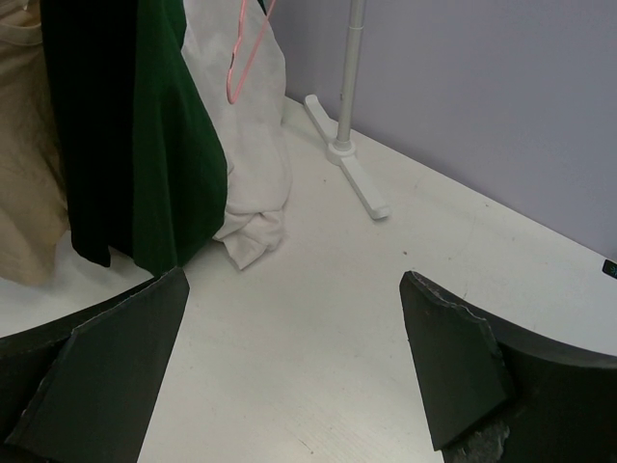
the spot at pixel [552, 45] z-depth: 522 millimeters
distance from camera to the shirt at [174, 145]: 407 millimeters
the spot at pixel [26, 121] distance from lens: 444 millimeters
the spot at pixel [190, 423] z-depth: 453 millimeters
the spot at pixel [494, 417] observed depth: 78 millimeters
distance between the spot at pixel [552, 45] and the shirt at [174, 145]: 527 millimeters
